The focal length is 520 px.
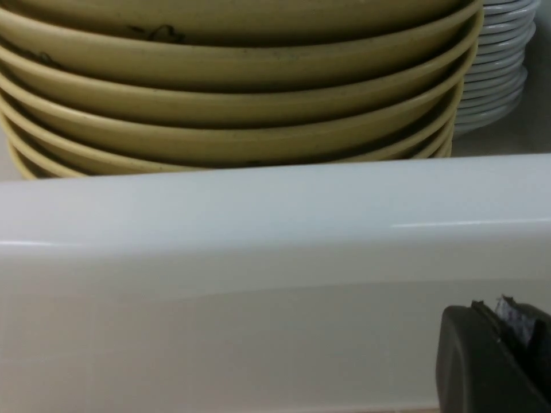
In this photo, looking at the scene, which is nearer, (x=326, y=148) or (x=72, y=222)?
(x=72, y=222)

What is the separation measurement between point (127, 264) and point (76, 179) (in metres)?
0.032

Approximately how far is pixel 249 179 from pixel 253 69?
3.6 centimetres

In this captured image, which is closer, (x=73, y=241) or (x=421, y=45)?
(x=73, y=241)

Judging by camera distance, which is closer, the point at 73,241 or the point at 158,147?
the point at 73,241

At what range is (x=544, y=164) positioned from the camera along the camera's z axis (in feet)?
0.451

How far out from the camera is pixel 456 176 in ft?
0.446

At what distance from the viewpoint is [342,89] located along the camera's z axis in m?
0.162

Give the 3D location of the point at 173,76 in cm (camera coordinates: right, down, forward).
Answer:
(-3.0, -3.9, 15.7)

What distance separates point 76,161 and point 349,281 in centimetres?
11.5

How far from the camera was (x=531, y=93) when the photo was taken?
0.397m

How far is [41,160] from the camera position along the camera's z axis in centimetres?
20.3

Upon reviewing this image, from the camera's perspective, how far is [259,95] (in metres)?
0.159

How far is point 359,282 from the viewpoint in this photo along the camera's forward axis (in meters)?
0.133

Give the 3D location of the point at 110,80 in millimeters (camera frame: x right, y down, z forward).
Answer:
(-52, -40, 166)

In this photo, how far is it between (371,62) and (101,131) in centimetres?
9.1

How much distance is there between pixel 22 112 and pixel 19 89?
1.5cm

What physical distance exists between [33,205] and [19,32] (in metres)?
0.065

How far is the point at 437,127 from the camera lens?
0.201 m

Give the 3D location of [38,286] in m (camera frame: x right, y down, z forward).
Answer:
(-0.059, 0.020, 0.132)

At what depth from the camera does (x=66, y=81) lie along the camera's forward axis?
167mm
